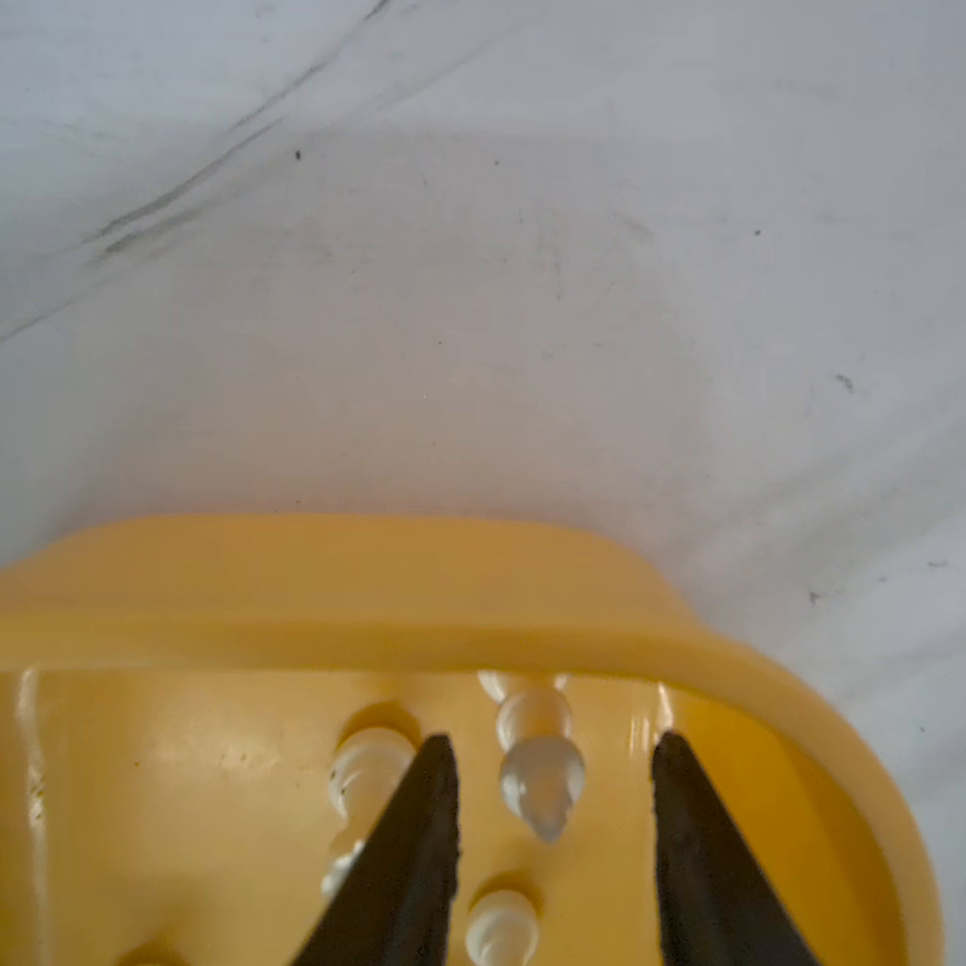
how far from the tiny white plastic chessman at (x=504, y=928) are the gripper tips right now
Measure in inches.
The gap from the gripper tips to the tiny white plastic chessman at (x=504, y=928) is around 2.9 inches.
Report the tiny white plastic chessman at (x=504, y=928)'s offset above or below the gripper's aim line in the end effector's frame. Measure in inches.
The up/down offset of the tiny white plastic chessman at (x=504, y=928) from the tool axis, in gripper coordinates, is 2.8 inches down.
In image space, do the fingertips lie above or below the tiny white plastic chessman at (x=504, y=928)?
The fingertips appear above the tiny white plastic chessman at (x=504, y=928) in the photo.
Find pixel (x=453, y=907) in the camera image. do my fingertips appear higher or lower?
The fingertips are higher in the camera image.
